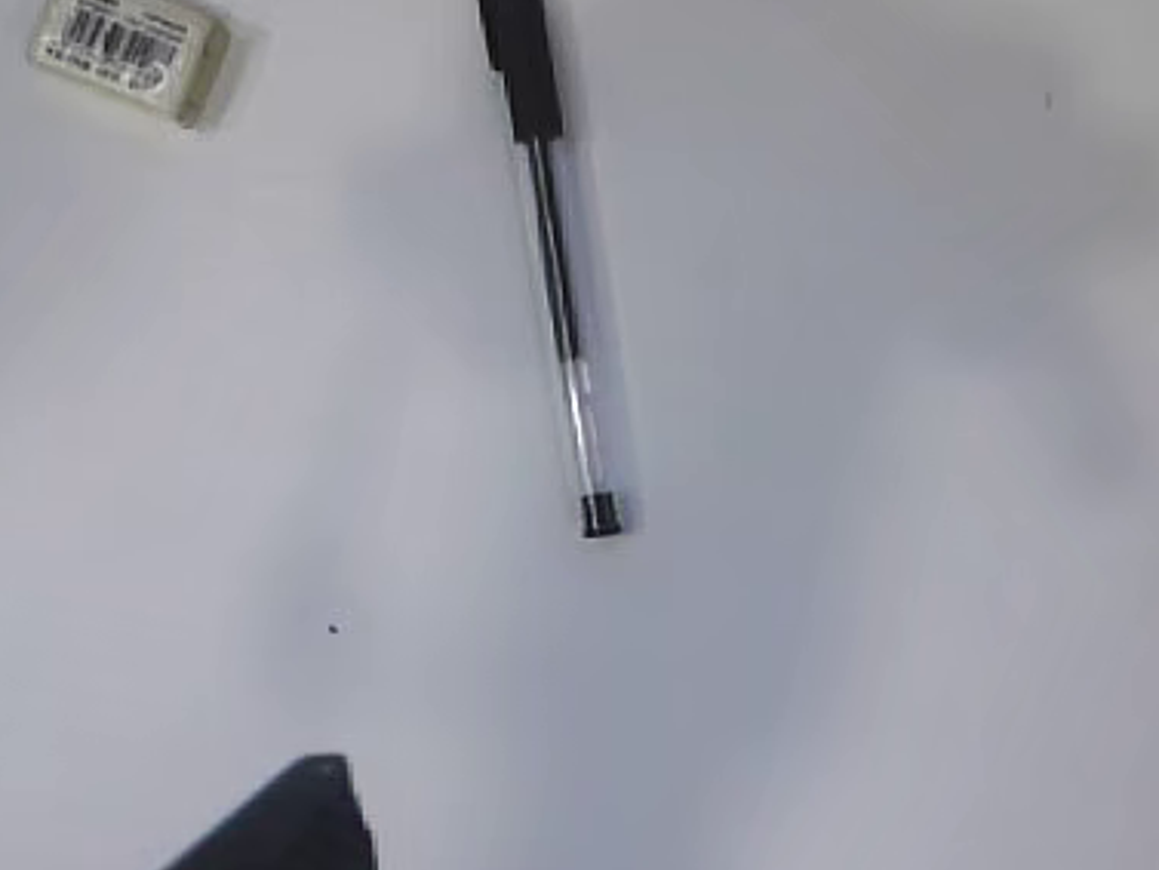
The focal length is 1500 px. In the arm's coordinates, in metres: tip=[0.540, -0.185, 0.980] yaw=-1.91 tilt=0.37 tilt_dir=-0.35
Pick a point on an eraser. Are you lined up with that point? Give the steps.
Eraser: at (130, 44)
Where the gripper would land: (739, 553)
Error right in the image ≈ -0.124 m
Error up in the image ≈ 0.104 m
Image right, in the arm's axes = (cos(yaw), sin(yaw)) = (cos(-1.91), sin(-1.91)) = (-0.333, -0.943)
Image up, in the arm's axes = (-sin(yaw), cos(yaw)) = (0.943, -0.333)
Move = error right × image right + error up × image up = -0.124 × (-0.333, -0.943) + 0.104 × (0.943, -0.333) = (0.139, 0.082) m
Goal = tip + move = (0.540, -0.185) + (0.139, 0.082) = (0.679, -0.103) m
Distance to move = √(0.139² + 0.082²) = 0.161 m
Lined up (within 0.02 m)? 0.161 ≥ 0.02, so no
